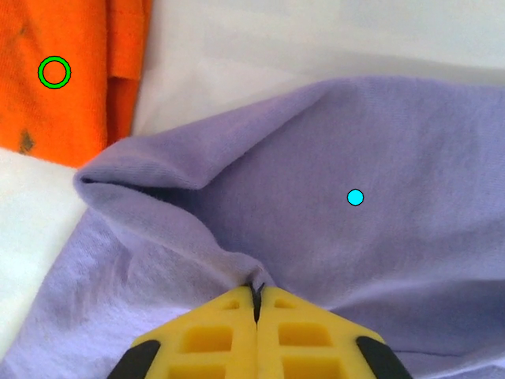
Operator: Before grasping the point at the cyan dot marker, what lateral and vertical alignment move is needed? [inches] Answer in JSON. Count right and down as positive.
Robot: {"right_in": 1.2, "down_in": -1.1}
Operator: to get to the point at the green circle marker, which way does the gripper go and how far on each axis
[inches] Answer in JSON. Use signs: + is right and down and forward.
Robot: {"right_in": -2.6, "down_in": -2.5, "forward_in": 1.5}
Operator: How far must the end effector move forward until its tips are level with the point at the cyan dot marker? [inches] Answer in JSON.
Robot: {"estimate_in": 0.7}
